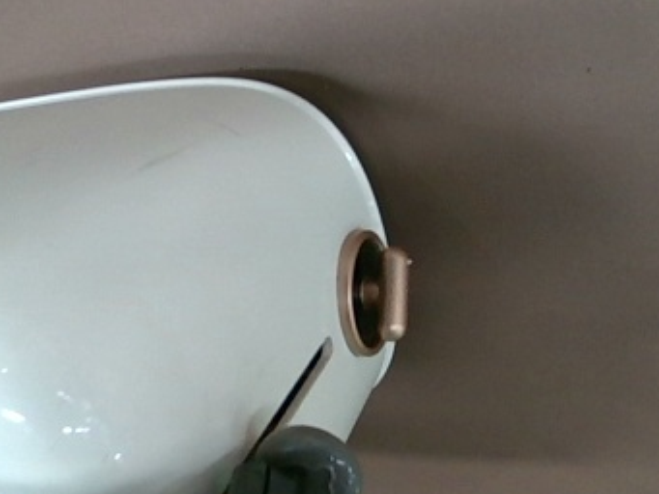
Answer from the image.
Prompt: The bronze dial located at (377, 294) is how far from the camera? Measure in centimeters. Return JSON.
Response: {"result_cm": 22.9}

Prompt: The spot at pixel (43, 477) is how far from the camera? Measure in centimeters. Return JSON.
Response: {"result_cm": 13.6}

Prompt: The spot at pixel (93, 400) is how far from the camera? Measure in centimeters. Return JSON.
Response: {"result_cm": 13.9}

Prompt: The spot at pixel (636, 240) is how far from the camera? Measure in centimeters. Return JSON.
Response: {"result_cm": 24.1}

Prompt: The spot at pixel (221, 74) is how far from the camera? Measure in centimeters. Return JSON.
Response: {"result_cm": 26.4}

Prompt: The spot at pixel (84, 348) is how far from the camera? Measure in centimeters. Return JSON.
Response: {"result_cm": 14.2}

